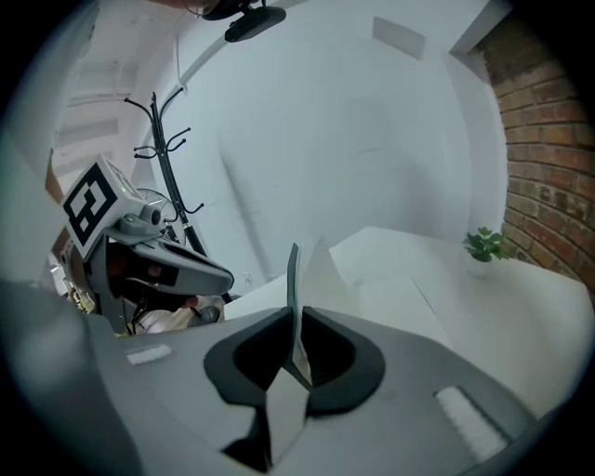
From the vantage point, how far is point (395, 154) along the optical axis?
0.47 m

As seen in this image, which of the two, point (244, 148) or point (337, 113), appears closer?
point (337, 113)

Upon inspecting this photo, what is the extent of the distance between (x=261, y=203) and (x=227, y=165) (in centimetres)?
34.4

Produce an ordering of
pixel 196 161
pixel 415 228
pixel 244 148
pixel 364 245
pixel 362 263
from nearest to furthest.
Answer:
pixel 362 263 < pixel 364 245 < pixel 415 228 < pixel 244 148 < pixel 196 161

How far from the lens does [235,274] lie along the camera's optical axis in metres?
1.23

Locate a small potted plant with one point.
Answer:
(482, 244)

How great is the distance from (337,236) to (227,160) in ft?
2.65

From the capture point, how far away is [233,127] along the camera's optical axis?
2.160ft

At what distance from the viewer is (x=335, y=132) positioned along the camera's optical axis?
52.5cm

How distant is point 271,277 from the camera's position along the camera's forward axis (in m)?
1.05

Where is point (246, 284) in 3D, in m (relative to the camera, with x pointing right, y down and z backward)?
(-0.471, 0.426, -1.219)

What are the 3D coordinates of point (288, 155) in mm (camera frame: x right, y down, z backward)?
(-47, -404, -639)

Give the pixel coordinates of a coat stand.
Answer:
[166, 166]

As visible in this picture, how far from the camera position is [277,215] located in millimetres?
802

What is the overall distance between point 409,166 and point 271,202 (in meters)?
0.70

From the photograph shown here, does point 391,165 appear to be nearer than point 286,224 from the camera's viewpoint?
Yes

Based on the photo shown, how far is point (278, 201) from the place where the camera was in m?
0.76

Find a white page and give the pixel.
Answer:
(321, 270)

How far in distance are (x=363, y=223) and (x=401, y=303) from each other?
0.49 m

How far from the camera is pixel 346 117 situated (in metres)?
0.48

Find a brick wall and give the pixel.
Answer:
[548,138]
